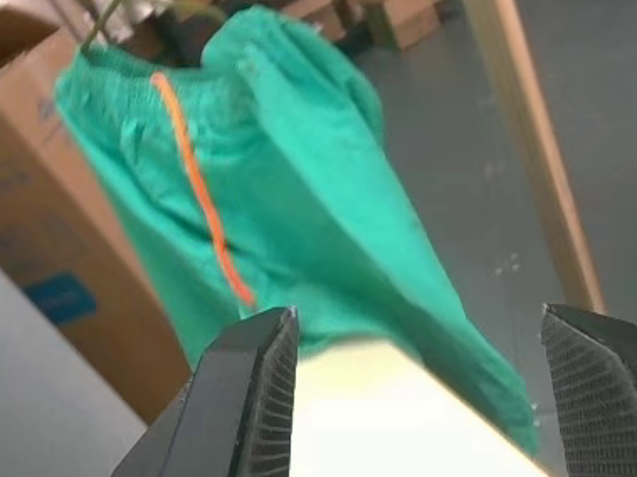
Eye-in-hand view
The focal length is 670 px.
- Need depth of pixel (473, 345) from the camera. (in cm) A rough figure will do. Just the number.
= 38
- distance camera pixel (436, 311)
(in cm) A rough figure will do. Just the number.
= 37
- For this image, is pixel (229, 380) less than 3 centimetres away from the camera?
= no
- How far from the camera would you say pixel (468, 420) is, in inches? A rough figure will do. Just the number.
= 13
